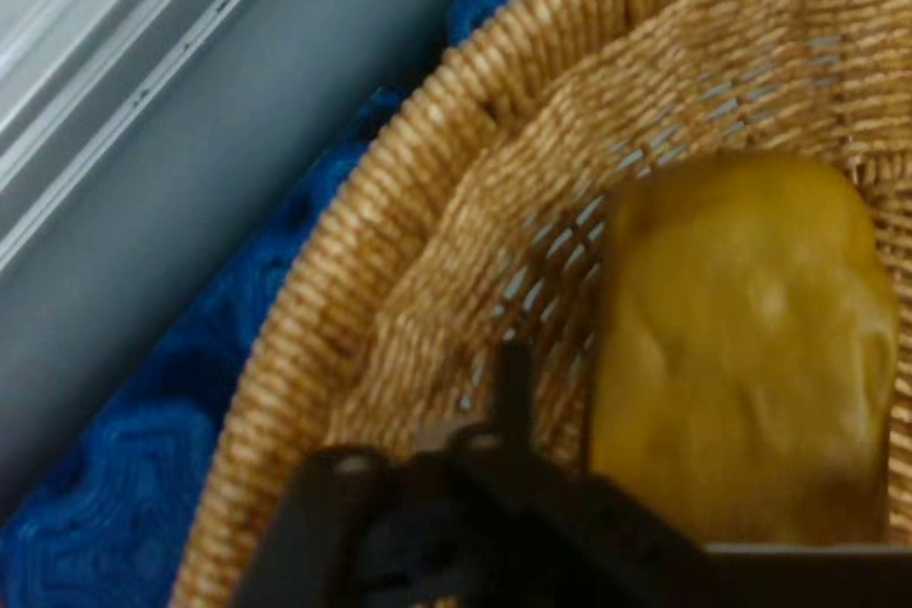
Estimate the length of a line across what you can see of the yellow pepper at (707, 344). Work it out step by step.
True span: about 5.0 cm
Endpoints: (597, 337), (897, 358)
Span in the image = sqrt((897 - 597)^2 + (358 - 337)^2) = 301 px
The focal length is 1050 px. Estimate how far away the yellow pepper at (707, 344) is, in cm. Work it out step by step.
Distance = focal length * true span / span in the image = 1050 * 5.0 / 301 = 17.4 cm
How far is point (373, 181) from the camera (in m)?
0.17
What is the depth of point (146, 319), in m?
0.52
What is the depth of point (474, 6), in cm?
51.1
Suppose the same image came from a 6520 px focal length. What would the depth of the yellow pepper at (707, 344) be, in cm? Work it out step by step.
Distance = focal length * true span / span in the image = 6520 * 5.0 / 301 = 108.3 cm
